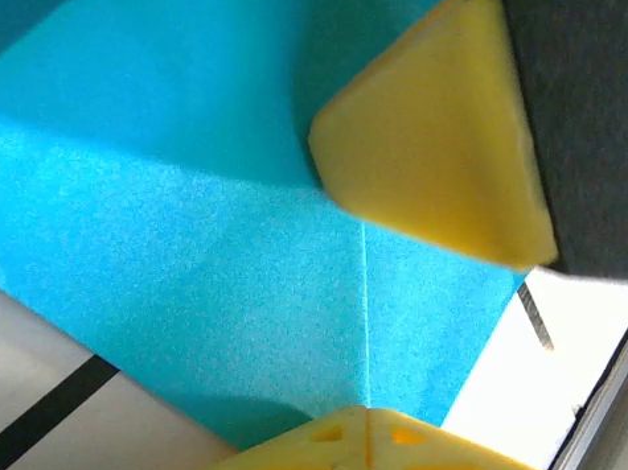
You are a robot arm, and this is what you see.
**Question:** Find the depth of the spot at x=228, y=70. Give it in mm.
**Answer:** 79 mm

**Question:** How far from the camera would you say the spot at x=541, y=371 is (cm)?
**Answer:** 13 cm

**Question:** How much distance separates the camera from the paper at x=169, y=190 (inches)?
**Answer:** 3 in

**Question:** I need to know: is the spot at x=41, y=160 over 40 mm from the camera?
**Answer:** Yep

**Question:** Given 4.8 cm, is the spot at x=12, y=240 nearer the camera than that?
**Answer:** Nope

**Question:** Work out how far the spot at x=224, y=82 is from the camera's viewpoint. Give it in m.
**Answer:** 0.08 m

